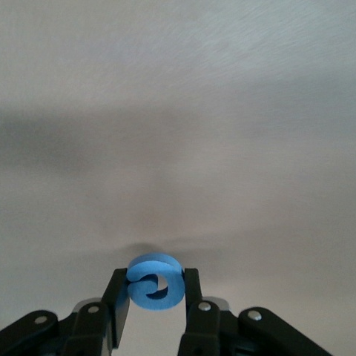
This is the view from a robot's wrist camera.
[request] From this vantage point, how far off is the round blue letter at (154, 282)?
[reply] around 148 millimetres
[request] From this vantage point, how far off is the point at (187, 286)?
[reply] around 136 millimetres
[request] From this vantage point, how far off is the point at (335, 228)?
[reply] around 177 millimetres
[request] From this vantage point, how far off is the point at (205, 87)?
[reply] around 144 millimetres
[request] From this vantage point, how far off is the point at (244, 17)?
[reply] around 136 millimetres
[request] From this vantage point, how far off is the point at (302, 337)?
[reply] around 96 millimetres
